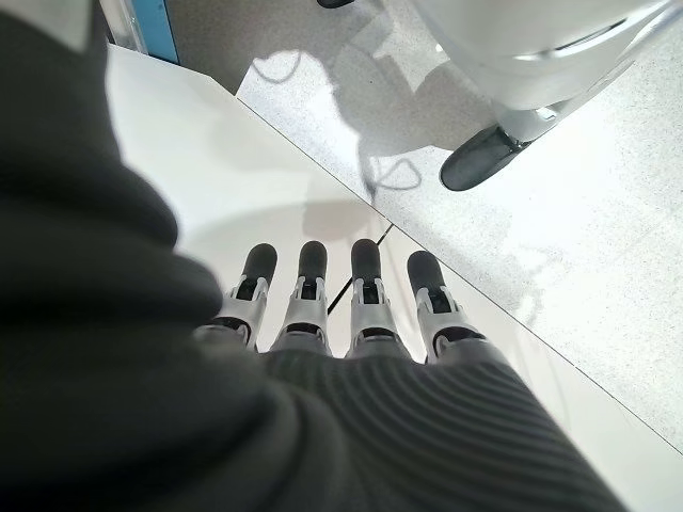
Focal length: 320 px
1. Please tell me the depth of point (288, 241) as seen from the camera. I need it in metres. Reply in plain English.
About 0.290 m.
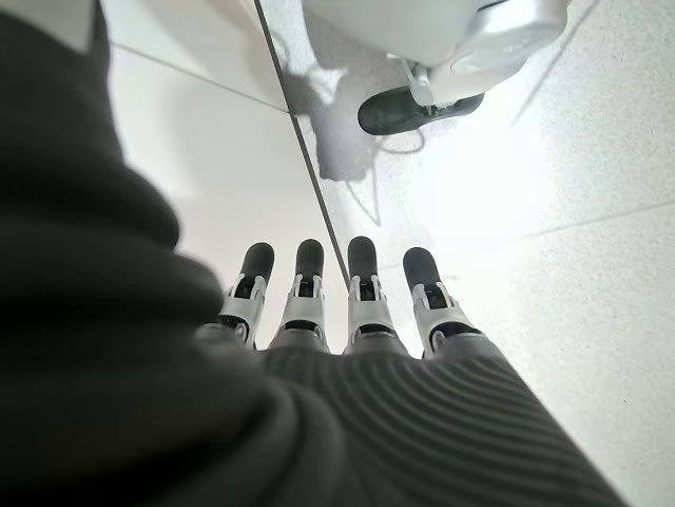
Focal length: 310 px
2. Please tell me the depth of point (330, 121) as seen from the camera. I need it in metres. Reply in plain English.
About 0.541 m.
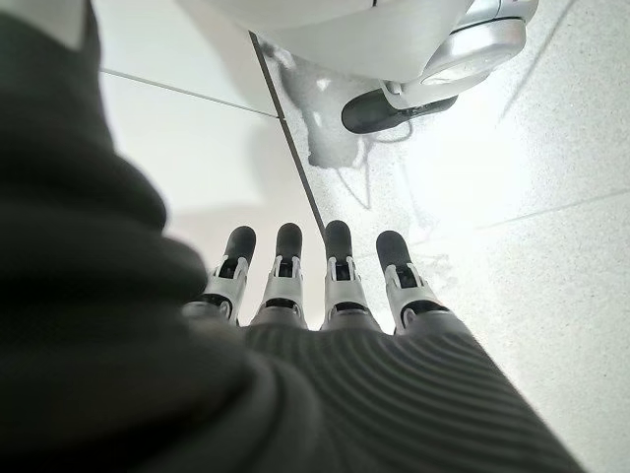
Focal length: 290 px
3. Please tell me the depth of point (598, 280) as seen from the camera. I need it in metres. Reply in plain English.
About 0.469 m.
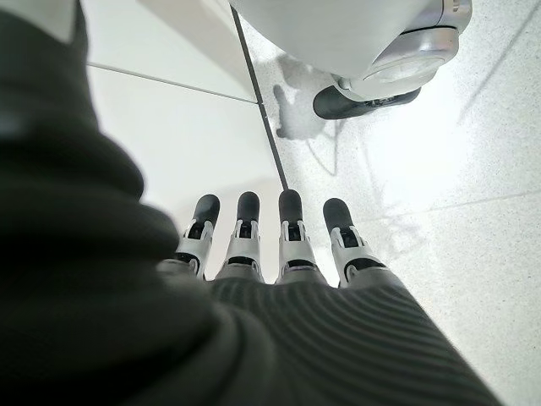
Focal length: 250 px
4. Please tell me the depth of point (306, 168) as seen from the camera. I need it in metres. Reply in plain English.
About 0.555 m.
